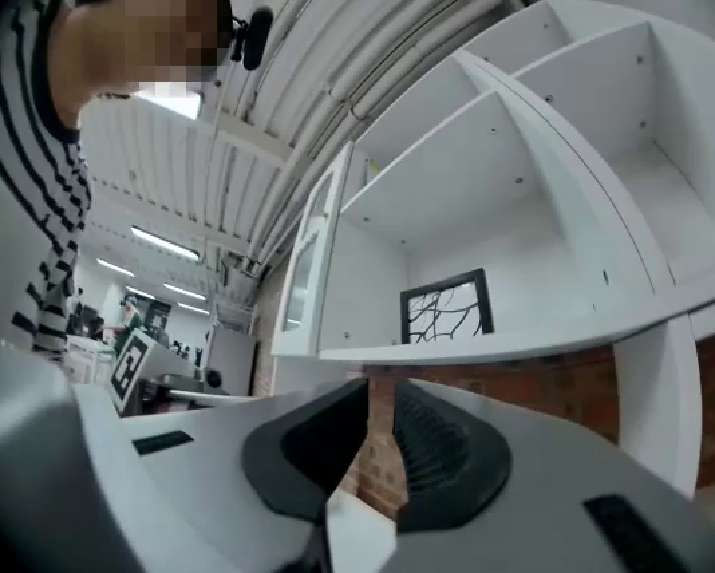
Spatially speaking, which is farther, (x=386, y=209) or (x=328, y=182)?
(x=328, y=182)

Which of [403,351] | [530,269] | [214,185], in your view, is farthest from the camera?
[214,185]

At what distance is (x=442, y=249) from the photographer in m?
0.476

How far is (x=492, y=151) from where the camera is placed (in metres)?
0.252

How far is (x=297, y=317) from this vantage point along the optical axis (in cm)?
45.4

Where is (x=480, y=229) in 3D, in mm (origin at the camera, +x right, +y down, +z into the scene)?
(275, -128, 397)

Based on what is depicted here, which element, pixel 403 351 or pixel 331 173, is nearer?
pixel 403 351

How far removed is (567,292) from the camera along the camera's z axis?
0.747 ft

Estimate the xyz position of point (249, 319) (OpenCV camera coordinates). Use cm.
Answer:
(-166.5, 51.2, 298.9)

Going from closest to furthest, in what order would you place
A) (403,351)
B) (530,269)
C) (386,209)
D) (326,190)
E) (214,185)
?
(403,351), (530,269), (386,209), (326,190), (214,185)

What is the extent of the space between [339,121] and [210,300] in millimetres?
4711

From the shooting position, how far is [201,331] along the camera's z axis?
14.080 ft

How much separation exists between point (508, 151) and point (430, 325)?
12.69 inches

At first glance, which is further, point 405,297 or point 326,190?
point 326,190

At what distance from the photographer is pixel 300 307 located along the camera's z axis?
0.461 m

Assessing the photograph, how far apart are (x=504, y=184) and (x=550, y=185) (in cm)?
13.1

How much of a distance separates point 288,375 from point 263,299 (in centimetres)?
256.6

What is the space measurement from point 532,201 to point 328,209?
453 millimetres

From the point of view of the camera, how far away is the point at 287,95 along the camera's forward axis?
112.3 cm

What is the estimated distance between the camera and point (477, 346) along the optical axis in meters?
0.133

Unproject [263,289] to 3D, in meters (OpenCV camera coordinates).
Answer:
(-1.467, 0.060, 3.057)

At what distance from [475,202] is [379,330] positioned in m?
0.346

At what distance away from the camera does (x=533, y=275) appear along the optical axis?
0.927ft
